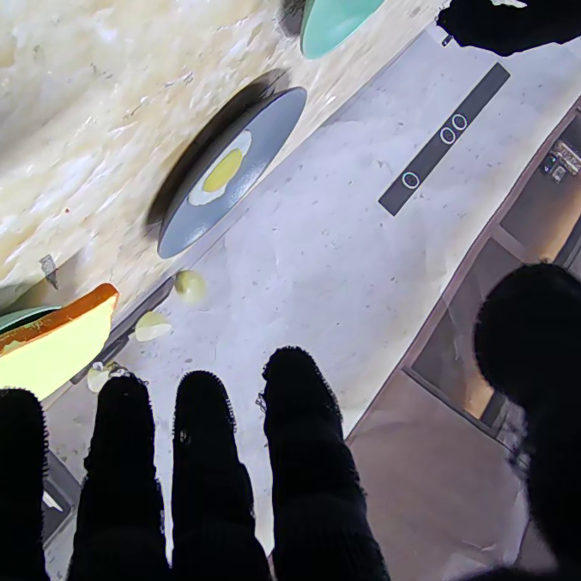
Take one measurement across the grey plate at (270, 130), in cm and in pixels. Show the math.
True size ≈ 16.8 cm
Edges: (159, 246), (301, 88)
Apparent size = √((301 − 159)² + (246 − 88)²) = 212 px
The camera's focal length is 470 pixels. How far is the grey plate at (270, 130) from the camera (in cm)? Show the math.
Depth = focal length × true size / apparent size = 470 × 16.8 / 212 = 37.2 cm
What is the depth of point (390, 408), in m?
0.65
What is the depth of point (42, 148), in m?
0.19
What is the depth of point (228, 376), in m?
0.60
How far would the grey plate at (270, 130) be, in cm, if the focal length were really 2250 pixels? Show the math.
Depth = focal length × true size / apparent size = 2250 × 16.8 / 212 = 178.3 cm
